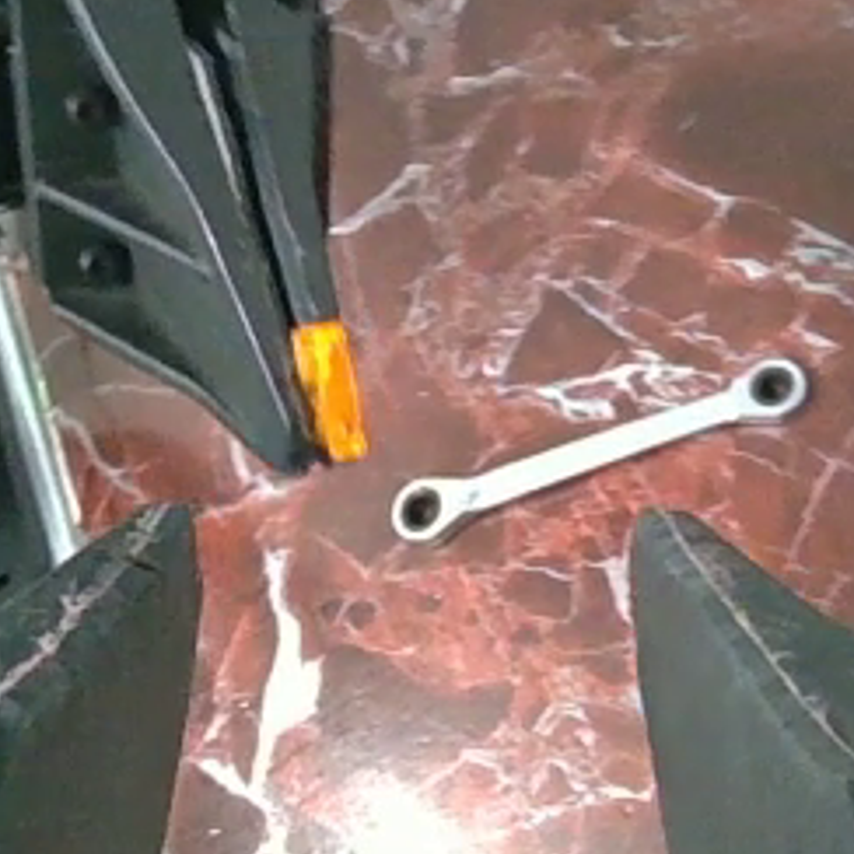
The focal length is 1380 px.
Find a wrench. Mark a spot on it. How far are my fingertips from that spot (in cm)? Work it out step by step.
Where the fingertips would meet: at (369, 527), depth ≈ 14.9 cm
Wrench: at (432, 509), depth ≈ 45.3 cm
Ahead = object depth - fingertip depth = 45.3 - 14.9 = 30.4 cm
Right of the fingertips ≈ 0.9 cm
Down from the fingertips ≈ 3.1 cm
Total distance = sqrt(ahead^2 + right^2 + down^2) = sqrt(30.4^2 + 0.9^2 + 3.1^2) = 30.6 cm
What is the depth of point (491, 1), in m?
0.55
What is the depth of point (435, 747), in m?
0.41
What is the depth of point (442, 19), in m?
0.56
